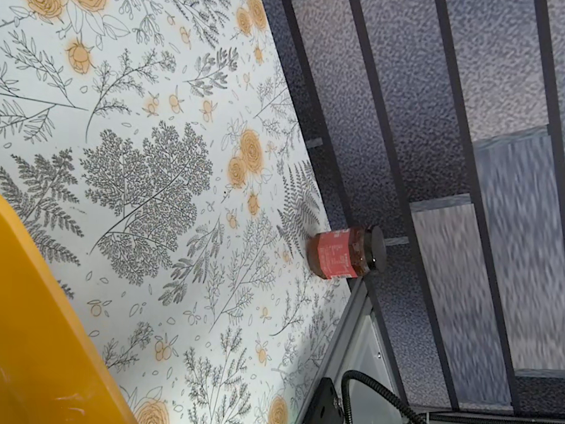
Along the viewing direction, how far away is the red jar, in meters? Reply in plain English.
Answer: It's roughly 0.503 metres from the lens.
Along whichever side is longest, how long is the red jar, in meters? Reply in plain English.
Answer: 0.093 metres end to end.
